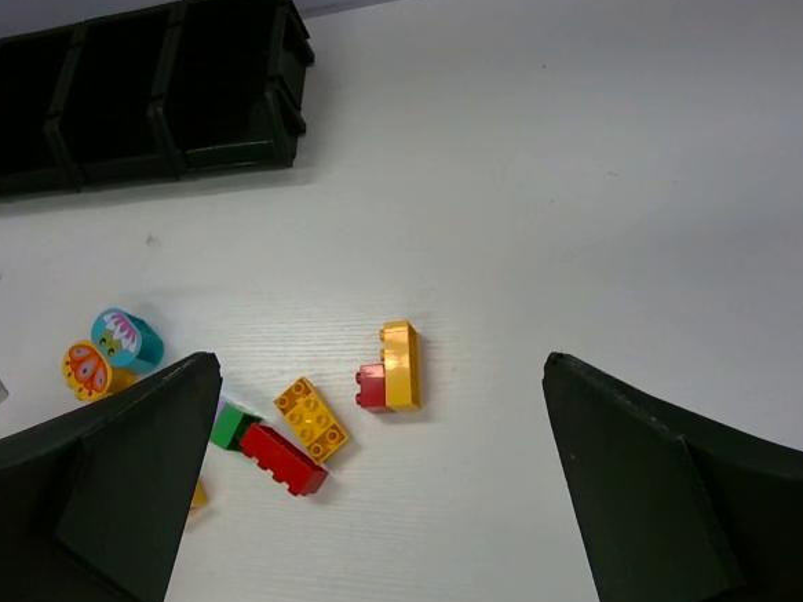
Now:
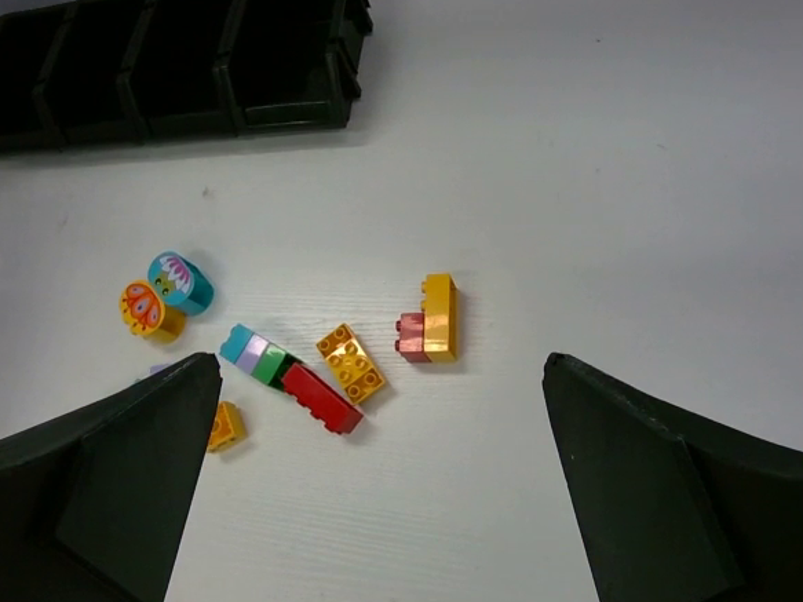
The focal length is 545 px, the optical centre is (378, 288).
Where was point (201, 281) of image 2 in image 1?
[150, 337]
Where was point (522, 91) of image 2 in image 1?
[470, 121]
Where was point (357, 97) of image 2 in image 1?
[302, 132]
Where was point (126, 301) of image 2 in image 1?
[69, 364]
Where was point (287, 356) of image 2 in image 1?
[245, 415]
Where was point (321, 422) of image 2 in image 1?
[285, 484]
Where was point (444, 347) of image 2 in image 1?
[406, 397]
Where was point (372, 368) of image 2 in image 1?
[334, 424]
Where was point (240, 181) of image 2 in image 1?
[185, 226]
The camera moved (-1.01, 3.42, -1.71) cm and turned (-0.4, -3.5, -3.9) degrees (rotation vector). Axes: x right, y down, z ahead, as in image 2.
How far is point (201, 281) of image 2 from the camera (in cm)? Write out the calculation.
Same point in image 1: (150, 337)
Lens distortion: small
With the camera's turn undone = (150, 337) rotated by (0.4, 3.5, 3.9) degrees = (186, 318)
Parallax in y = 318 - 281 = 37 px
Pixels from centre = 318 - 288 = 30 px
Depth = (focal length × move down - pixels from centre × move ahead) / parallax = (545 × 3.42 - 30 × (-1.71)) / 37 = (1863.9 - (-51.3)) / 37 = 1915.2 / 37 = 51.8 cm
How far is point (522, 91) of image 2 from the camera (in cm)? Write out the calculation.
Same point in image 1: (470, 121)
Lens distortion: small
With the camera's turn undone = (470, 121) rotated by (0.4, 3.5, 3.9) degrees = (516, 123)
Parallax in y = 123 - 91 = 32 px
Pixels from centre = 123 - 288 = -165 px
Depth = (focal length × move down - pixels from centre × move ahead) / parallax = (545 × 3.42 - (-165) × (-1.71)) / 32 = (1863.9 - 282.15) / 32 = 1581.75 / 32 = 49.4 cm
